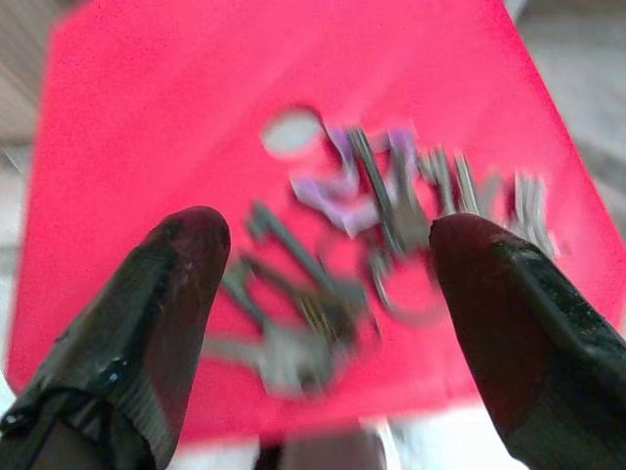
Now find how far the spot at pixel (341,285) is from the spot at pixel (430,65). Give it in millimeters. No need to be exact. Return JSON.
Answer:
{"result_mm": 116}
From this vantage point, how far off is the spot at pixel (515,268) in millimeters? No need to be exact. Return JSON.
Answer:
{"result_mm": 67}
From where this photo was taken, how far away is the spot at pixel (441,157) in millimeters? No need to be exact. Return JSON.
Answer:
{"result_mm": 167}
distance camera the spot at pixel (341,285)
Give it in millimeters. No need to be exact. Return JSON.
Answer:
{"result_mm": 147}
